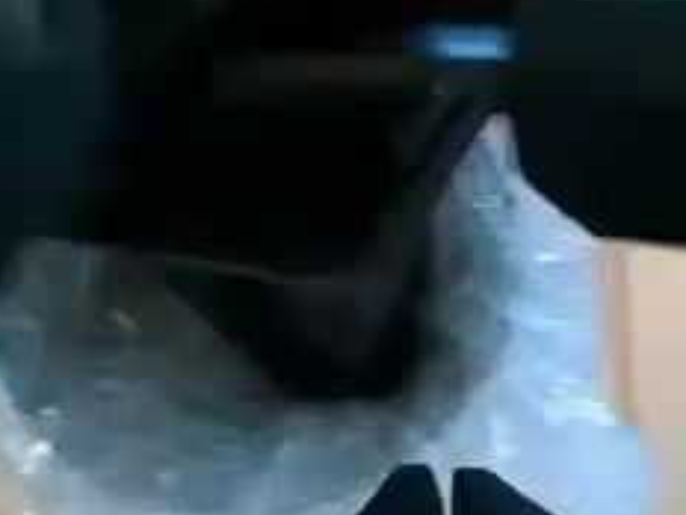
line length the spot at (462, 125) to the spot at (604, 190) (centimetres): 3.9
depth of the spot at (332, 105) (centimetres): 12.9
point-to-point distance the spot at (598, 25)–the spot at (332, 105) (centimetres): 4.2
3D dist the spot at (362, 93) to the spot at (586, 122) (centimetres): 4.1
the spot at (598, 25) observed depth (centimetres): 9.7
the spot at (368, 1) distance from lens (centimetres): 13.5
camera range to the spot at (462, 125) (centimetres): 12.9
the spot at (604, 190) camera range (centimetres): 9.2
